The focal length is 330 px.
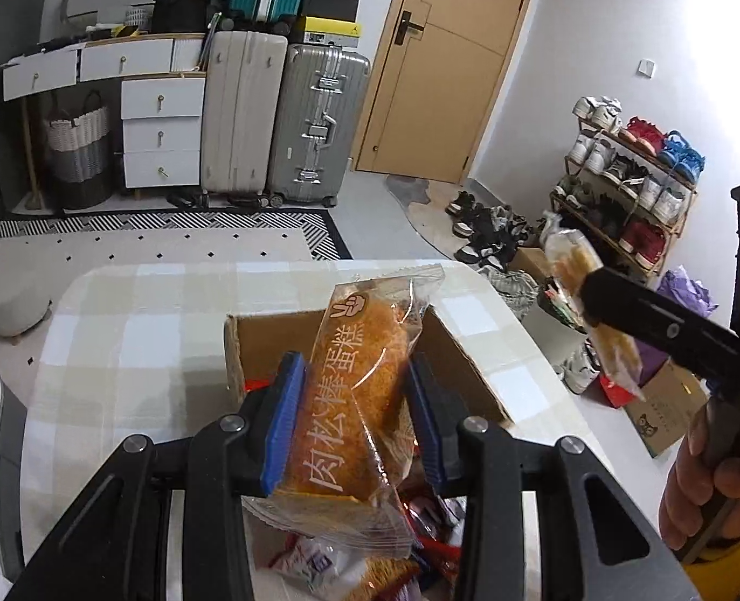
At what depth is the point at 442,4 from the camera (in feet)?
5.841

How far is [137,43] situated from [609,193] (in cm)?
299.1

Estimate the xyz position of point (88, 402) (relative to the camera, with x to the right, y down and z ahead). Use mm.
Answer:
(-358, 140, 297)

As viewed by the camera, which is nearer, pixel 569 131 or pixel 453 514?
pixel 453 514

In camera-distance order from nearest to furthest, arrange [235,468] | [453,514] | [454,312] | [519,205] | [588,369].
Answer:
[235,468] < [453,514] < [454,312] < [588,369] < [519,205]

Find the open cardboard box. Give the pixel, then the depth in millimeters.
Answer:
(449, 362), 393 millimeters

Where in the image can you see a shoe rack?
[636, 196]

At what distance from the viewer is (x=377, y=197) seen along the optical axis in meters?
2.289

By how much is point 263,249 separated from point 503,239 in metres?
1.624

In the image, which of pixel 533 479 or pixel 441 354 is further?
pixel 441 354

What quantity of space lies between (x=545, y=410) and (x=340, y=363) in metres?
0.551

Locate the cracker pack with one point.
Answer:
(571, 257)

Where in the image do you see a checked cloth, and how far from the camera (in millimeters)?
[147,346], 391 millimeters

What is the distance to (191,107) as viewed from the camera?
4.372ft

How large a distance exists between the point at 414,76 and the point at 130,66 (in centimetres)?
207.2

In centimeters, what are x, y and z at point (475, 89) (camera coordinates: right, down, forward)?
(98.6, -188.1, 244.6)

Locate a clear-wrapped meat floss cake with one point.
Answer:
[350, 412]

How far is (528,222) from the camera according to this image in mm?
2659

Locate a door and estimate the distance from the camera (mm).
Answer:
[449, 56], 2146 mm

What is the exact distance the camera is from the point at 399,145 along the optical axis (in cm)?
261.9

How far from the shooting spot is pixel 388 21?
5.924 ft

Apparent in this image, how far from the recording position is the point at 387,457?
10.2cm

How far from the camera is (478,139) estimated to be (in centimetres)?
285.2
